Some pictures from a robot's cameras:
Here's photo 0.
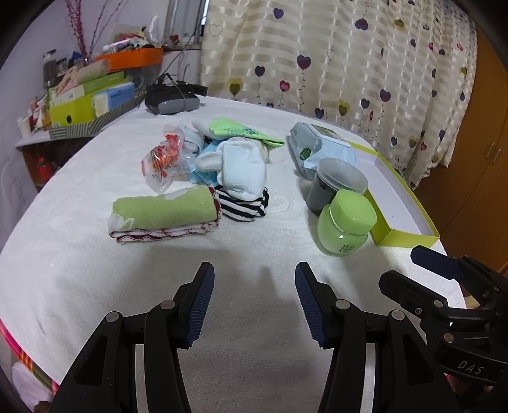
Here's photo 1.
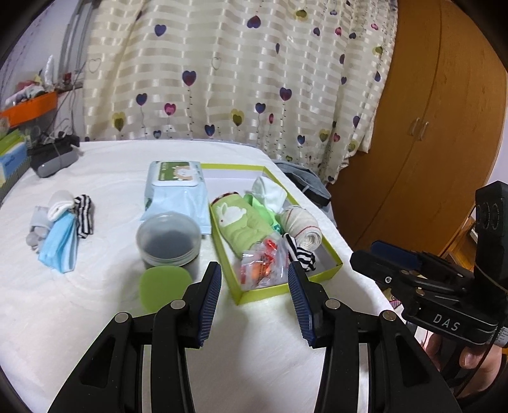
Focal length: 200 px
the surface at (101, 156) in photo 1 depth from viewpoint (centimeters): 38
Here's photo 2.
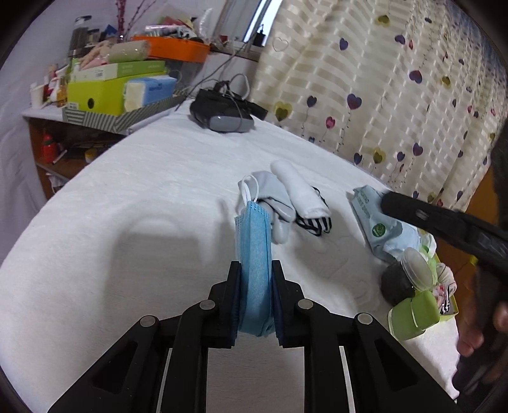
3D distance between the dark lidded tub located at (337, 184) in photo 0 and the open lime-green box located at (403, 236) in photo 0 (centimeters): 13
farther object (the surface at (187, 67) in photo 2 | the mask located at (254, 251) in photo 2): surface at (187, 67) in photo 2
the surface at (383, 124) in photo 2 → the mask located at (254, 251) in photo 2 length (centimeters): 83
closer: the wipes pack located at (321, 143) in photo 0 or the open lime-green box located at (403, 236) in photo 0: open lime-green box
